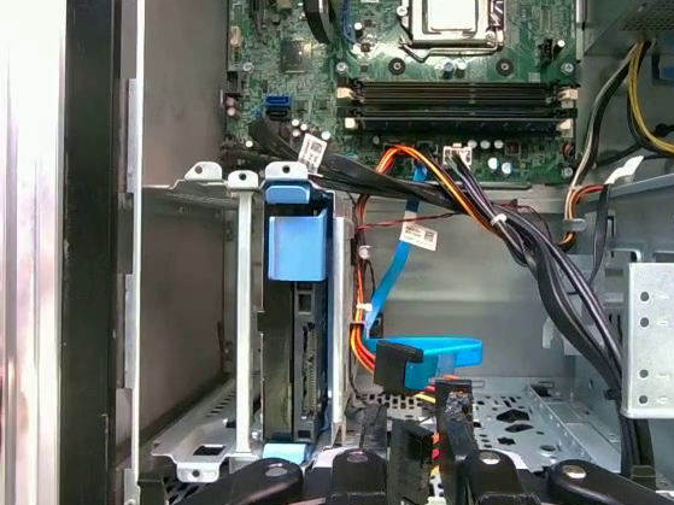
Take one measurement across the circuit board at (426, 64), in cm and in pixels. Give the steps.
Real size ≈ 24.2 cm
Opposite edges: (228, 64), (575, 64)
Size in the image = 575 − 228 = 347 px
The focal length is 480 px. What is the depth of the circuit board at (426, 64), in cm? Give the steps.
Depth = focal length × real size / size in the image = 480 × 24.2 / 347 = 33.5 cm
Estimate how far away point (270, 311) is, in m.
0.20
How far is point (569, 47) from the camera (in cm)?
33.0
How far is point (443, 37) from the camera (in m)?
0.33
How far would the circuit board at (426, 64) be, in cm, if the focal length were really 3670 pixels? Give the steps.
Depth = focal length × real size / size in the image = 3670 × 24.2 / 347 = 255.9 cm
